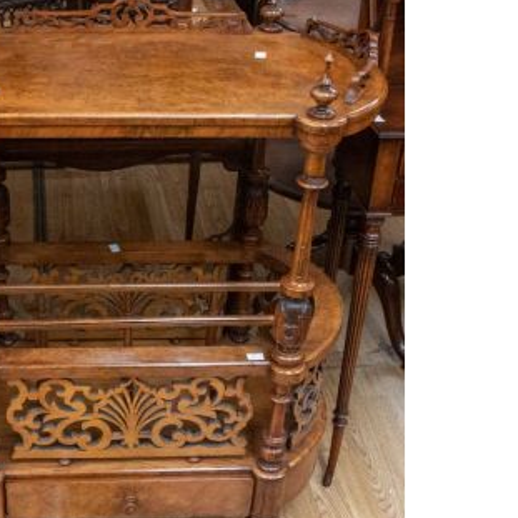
1. What's the real length of the carved scroll ornament @ (129, 418), longest dimension?
Options: 0.33 metres | 0.51 metres | 1.28 metres | 0.81 metres
0.33 metres
2. What's the distance from my viewpoint to the dark wood leg in background @ (353, 332)?
Options: 1.22 metres | 1.89 metres
1.89 metres
